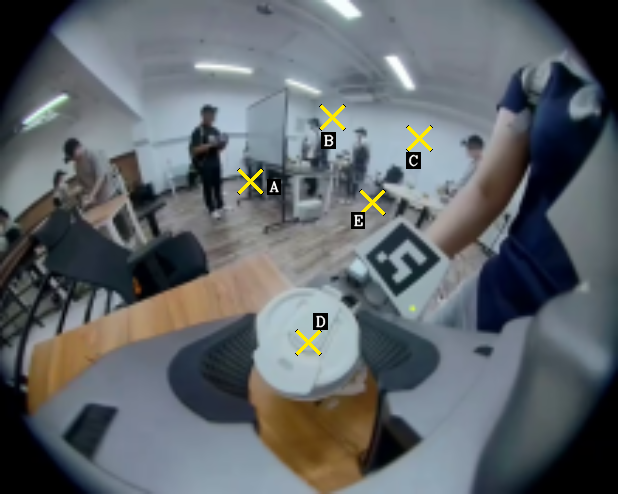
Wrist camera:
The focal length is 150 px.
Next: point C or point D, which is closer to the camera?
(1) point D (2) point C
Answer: 1
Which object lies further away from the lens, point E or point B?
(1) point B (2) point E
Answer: 1
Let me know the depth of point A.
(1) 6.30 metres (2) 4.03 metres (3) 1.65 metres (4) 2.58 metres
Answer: 4
